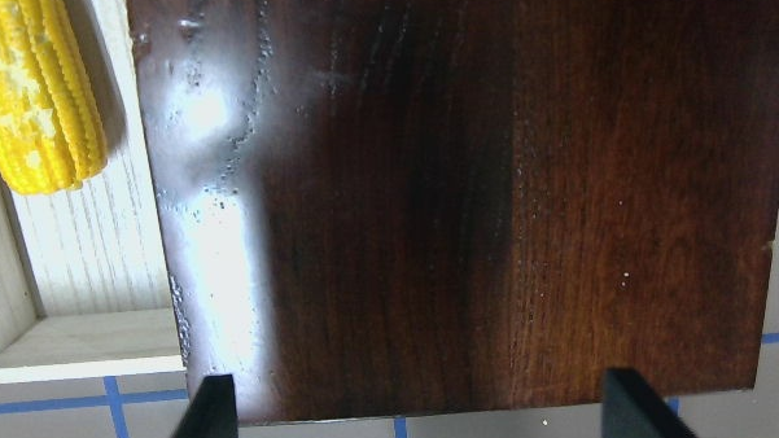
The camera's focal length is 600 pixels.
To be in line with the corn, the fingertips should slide 0.178m left.
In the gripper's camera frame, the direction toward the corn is up.
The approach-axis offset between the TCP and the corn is 0.136m.
